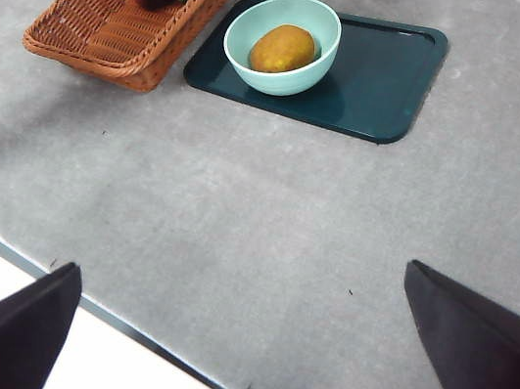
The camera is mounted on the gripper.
remaining stroke from fingertips to the bowl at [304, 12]: 40 cm
sideways offset of the bowl from fingertips: right 7 cm
